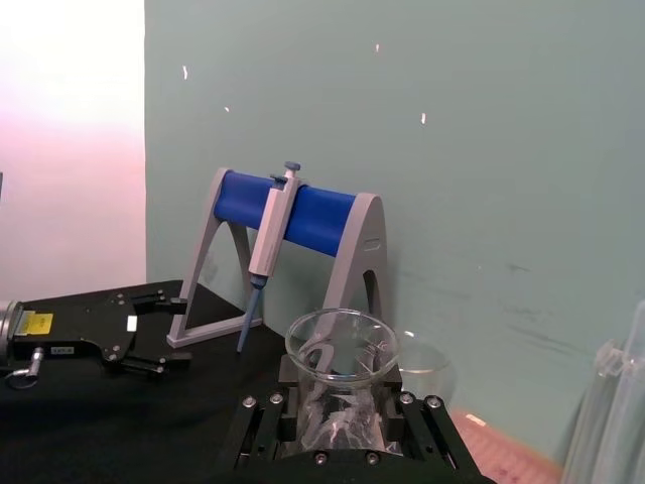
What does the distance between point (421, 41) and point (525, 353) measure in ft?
1.145

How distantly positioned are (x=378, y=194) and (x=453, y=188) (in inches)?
4.04

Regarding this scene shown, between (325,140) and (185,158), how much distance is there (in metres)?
0.429

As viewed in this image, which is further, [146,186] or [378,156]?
[146,186]

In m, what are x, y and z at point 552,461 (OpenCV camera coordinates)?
(0.219, 0.206, 0.369)

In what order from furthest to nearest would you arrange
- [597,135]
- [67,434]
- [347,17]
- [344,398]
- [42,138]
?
[42,138] > [347,17] > [67,434] > [597,135] > [344,398]

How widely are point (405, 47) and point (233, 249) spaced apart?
0.475 metres

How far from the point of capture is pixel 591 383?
345mm

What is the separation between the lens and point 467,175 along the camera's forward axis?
0.416m

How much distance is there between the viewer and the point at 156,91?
935 mm

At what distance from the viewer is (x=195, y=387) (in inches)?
19.75

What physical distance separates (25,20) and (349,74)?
0.757 metres

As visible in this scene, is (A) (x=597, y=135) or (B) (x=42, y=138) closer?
(A) (x=597, y=135)

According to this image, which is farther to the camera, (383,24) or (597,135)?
(383,24)

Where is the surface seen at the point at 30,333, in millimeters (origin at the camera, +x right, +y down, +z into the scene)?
(-251, 79, 342)

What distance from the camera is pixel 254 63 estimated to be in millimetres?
663

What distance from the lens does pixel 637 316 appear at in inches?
12.36

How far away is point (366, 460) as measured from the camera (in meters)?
0.104

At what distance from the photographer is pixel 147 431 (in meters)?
0.418

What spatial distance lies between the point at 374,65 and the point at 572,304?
346mm

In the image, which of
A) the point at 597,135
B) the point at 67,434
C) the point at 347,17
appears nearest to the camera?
the point at 597,135

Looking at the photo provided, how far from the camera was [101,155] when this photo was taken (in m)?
0.963

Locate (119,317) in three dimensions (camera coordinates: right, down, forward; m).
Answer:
(-0.197, 0.074, 0.388)
